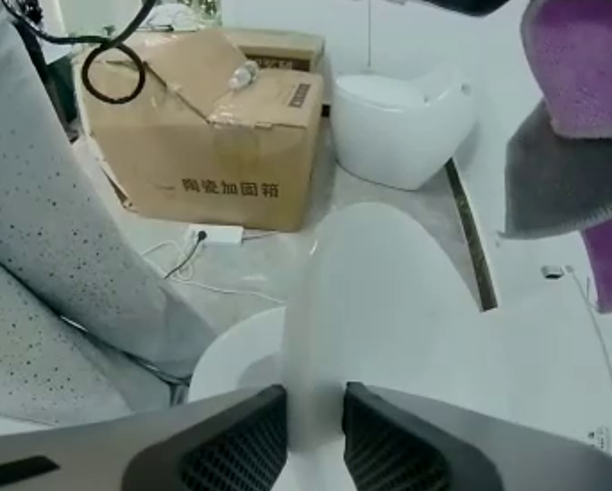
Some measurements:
| farther from camera (the spot at pixel x=294, y=27 vs the spot at pixel x=172, y=160) | spot at pixel x=294, y=27 |
| lens-to-spot at pixel x=231, y=103 distance (centimetres) | 81.0 |
| Distance (the spot at pixel x=172, y=160, the spot at pixel x=255, y=85) (centimetres) | 41.8 |
